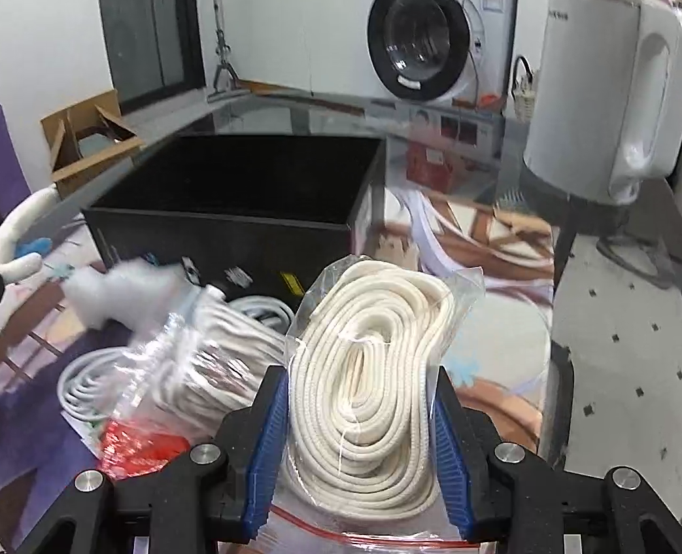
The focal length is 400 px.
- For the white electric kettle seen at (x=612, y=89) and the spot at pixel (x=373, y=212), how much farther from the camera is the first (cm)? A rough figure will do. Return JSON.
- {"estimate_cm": 4}
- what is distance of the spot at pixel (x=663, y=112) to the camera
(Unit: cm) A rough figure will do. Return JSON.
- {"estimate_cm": 24}
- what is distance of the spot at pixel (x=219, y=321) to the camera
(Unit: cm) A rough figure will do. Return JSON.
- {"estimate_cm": 16}
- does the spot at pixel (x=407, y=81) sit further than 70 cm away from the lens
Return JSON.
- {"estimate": true}
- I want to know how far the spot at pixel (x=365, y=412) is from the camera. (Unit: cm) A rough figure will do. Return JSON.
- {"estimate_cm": 11}
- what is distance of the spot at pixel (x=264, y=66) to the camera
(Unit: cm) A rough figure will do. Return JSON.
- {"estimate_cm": 203}
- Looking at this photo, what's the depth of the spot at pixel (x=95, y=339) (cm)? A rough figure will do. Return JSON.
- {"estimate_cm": 23}
